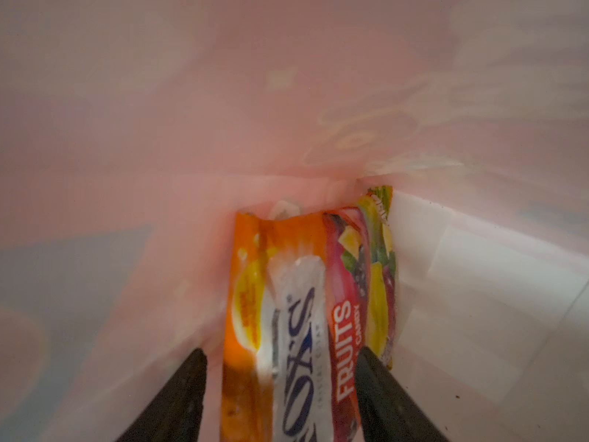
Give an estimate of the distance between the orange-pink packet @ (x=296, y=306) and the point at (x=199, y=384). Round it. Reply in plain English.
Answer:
The 3D distance between the orange-pink packet @ (x=296, y=306) and the point at (x=199, y=384) comes to 4 centimeters.
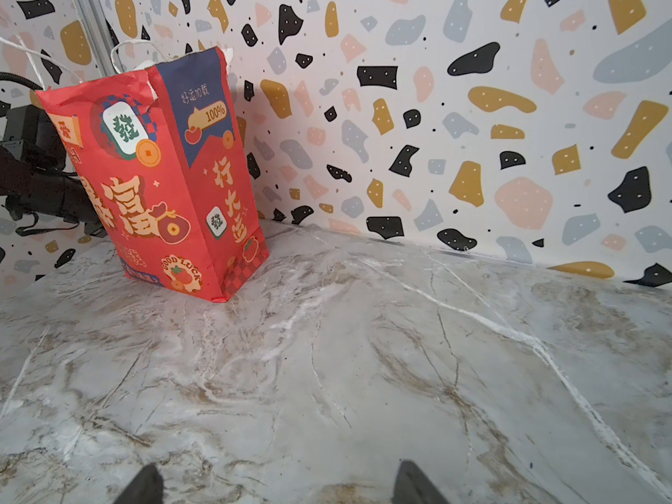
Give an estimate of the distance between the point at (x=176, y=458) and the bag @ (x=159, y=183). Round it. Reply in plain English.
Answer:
The 3D distance between the point at (x=176, y=458) and the bag @ (x=159, y=183) comes to 26 centimeters.
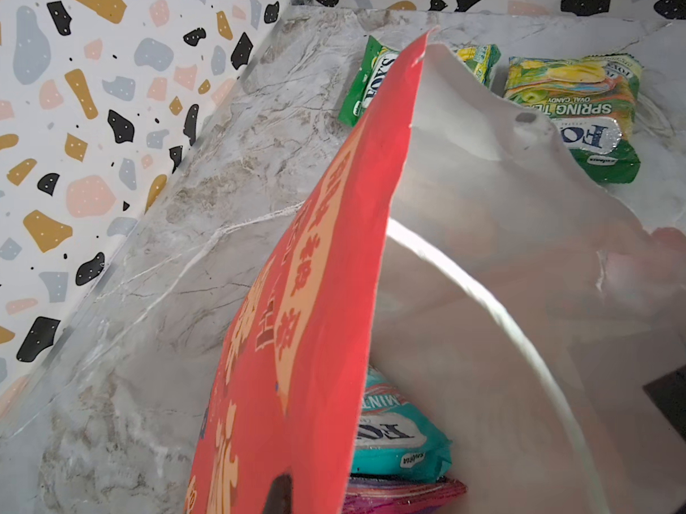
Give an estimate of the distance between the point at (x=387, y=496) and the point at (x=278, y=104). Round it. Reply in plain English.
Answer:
The 3D distance between the point at (x=387, y=496) and the point at (x=278, y=104) comes to 49 centimeters.
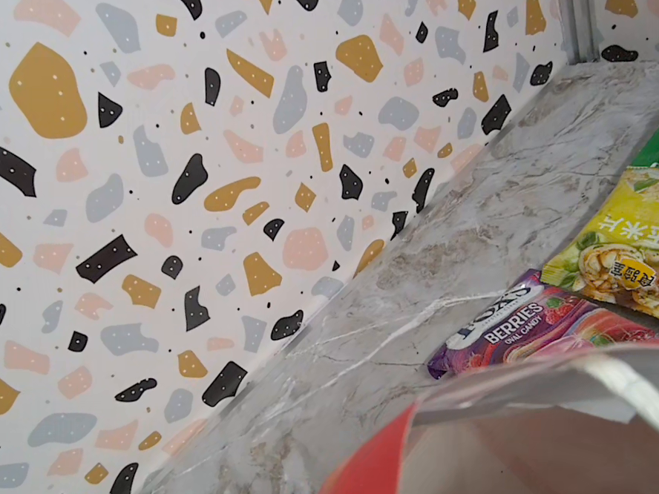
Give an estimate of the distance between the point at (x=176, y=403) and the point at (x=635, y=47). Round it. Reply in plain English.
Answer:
The 3D distance between the point at (x=176, y=403) and the point at (x=635, y=47) comes to 74 centimeters.
